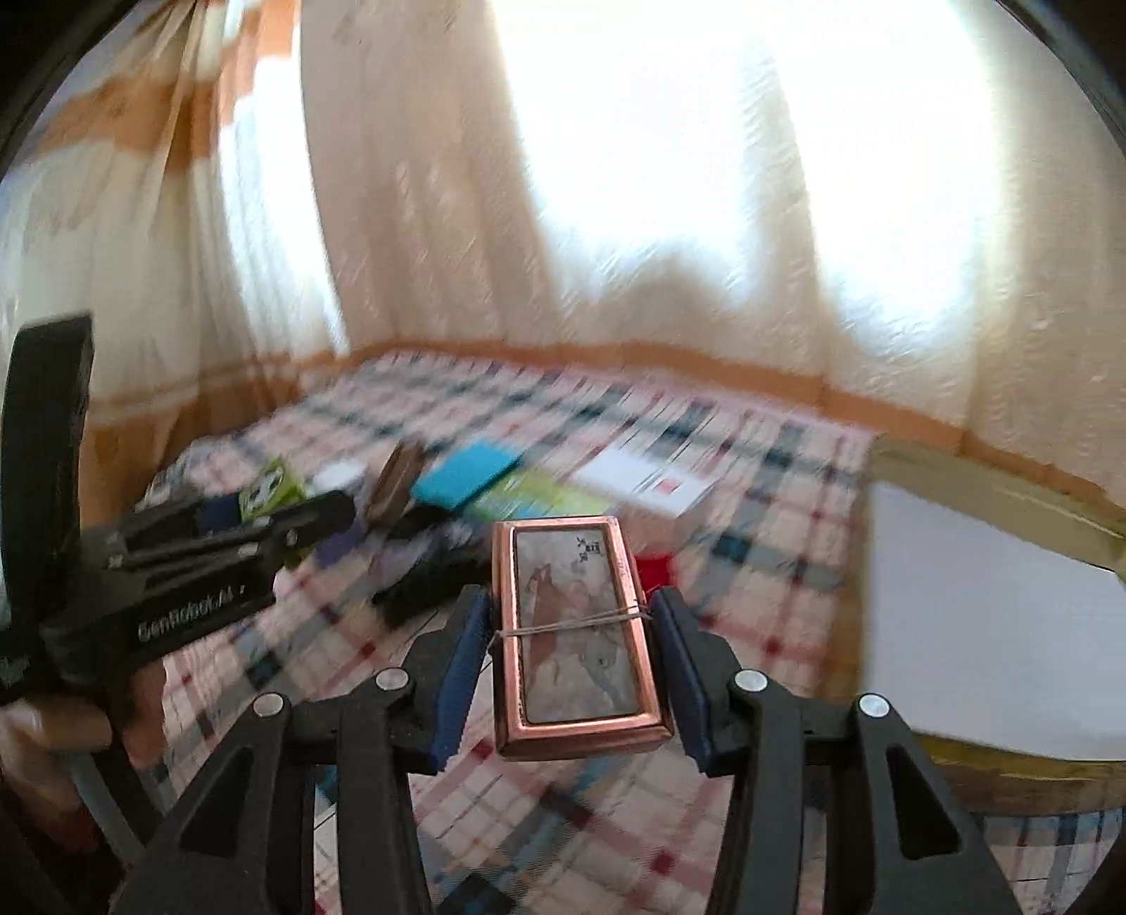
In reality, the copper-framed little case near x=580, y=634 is 37 millimetres wide.
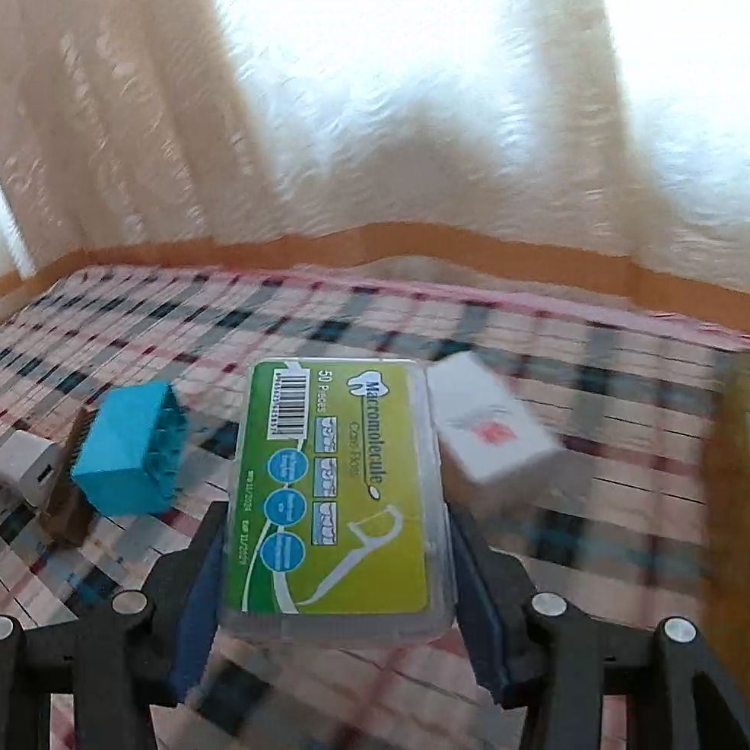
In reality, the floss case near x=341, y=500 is 50 millimetres wide.
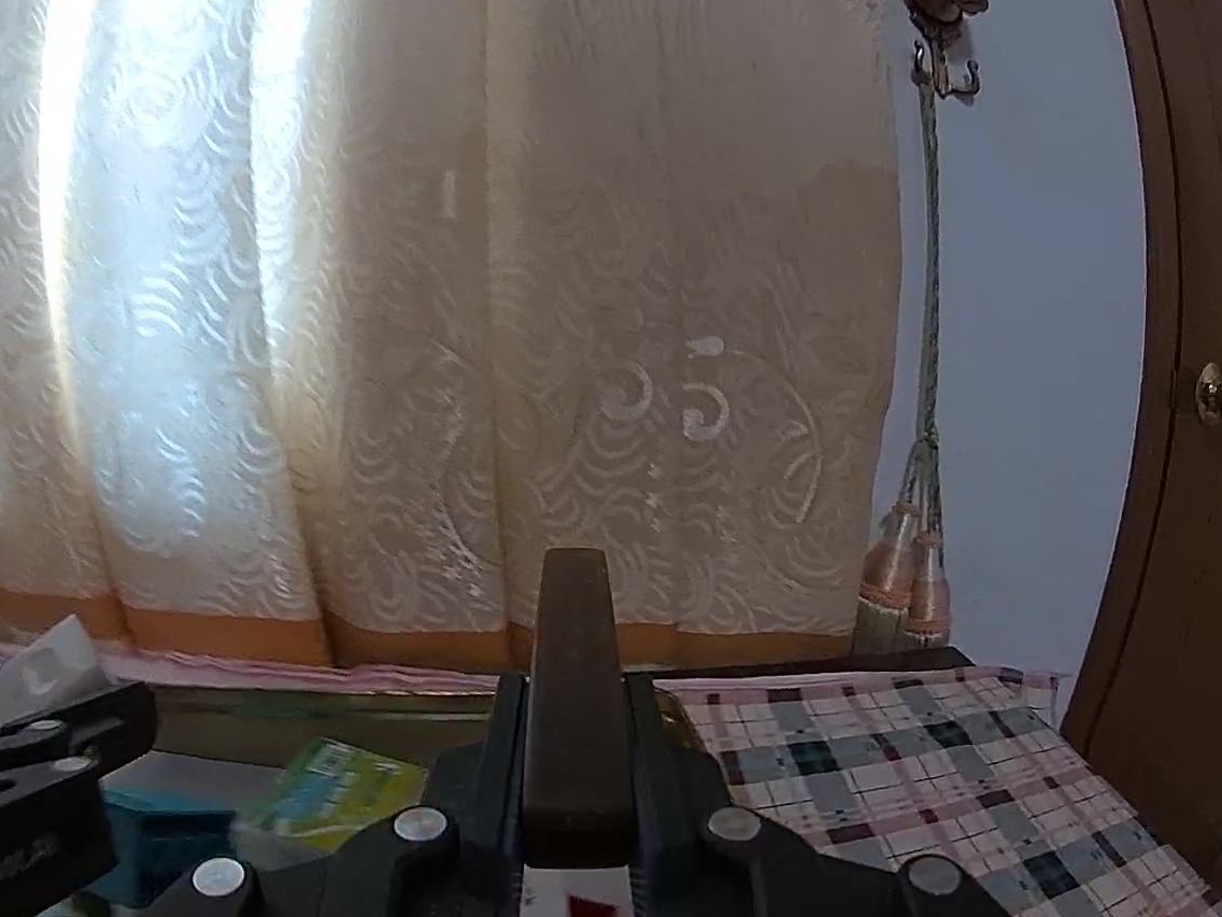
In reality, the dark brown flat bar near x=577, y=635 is 16 millimetres wide.
